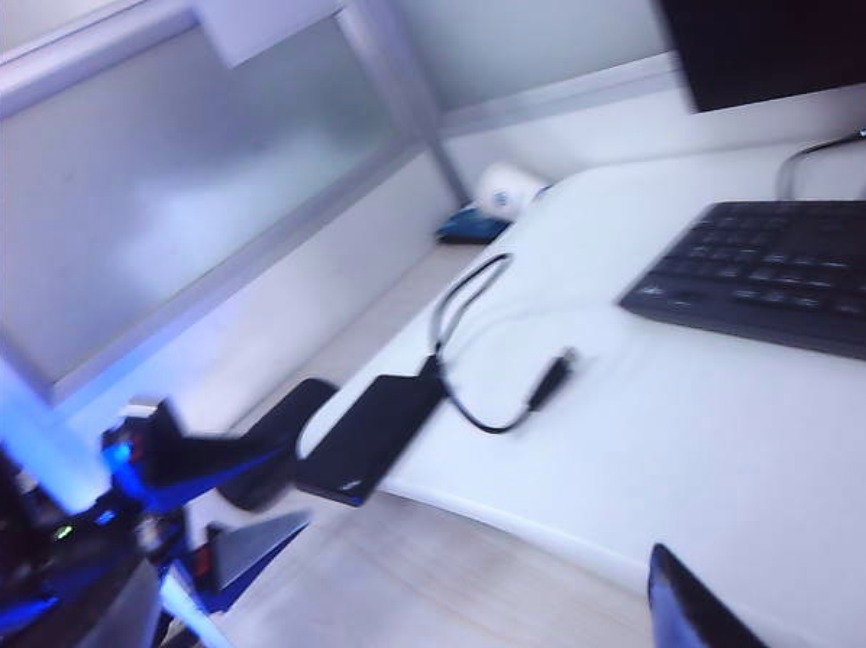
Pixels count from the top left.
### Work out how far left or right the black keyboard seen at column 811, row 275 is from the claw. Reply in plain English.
The left-right offset of the black keyboard seen at column 811, row 275 with respect to the end effector is 21.6cm to the right.

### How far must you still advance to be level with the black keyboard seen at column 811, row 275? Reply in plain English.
Projected onto the approach axis, the distance from the fingertips to the black keyboard seen at column 811, row 275 comes to 29.9cm.

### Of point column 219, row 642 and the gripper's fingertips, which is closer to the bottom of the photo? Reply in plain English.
Point column 219, row 642 is closer to the bottom edge than the gripper's fingertips.

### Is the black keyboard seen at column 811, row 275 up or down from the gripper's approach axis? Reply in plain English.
For pointing at the black keyboard seen at column 811, row 275, the required vertical shift in the gripper's frame is down.

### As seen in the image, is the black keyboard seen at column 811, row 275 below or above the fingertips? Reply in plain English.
The black keyboard seen at column 811, row 275 appears above the fingertips in the image.

